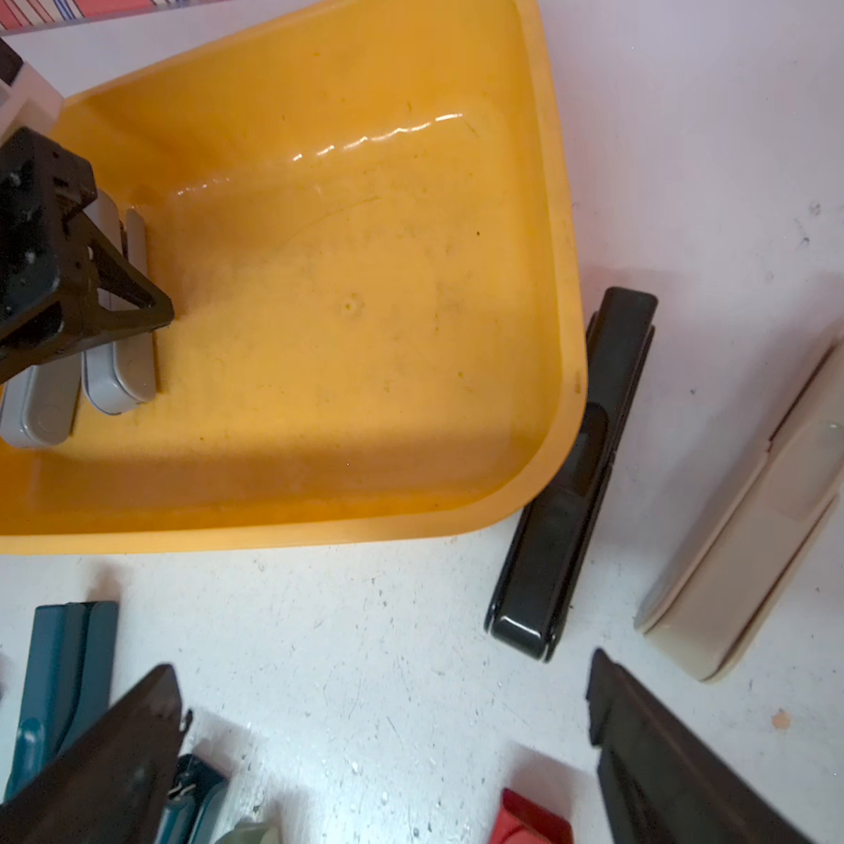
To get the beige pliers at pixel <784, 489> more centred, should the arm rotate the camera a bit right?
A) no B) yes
B)
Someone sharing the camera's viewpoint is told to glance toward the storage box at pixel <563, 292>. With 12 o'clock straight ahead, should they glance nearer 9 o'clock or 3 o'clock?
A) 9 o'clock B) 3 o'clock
B)
